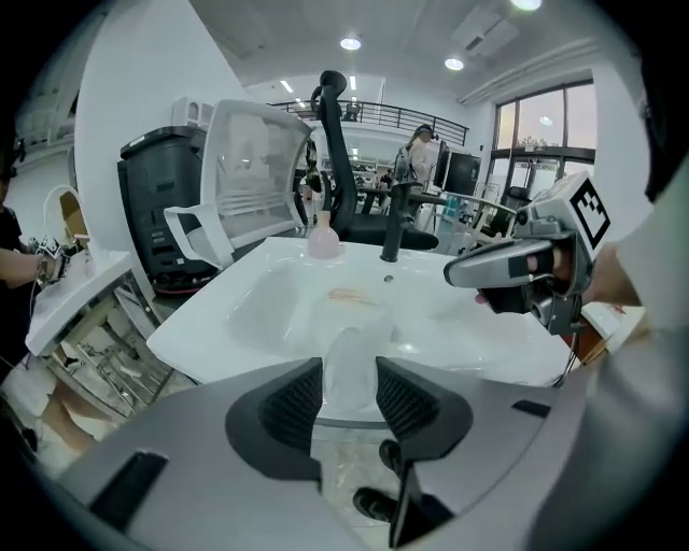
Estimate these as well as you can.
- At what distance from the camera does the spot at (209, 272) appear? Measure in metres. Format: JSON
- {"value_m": 0.890}
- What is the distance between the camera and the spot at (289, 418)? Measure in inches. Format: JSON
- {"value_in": 2.7}
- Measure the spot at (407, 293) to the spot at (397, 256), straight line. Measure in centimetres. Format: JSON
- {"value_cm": 13.9}
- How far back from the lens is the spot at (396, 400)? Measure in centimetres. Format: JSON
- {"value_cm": 8.2}
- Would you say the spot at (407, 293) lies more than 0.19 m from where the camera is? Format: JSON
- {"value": true}
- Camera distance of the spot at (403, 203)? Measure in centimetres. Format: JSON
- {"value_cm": 33.1}
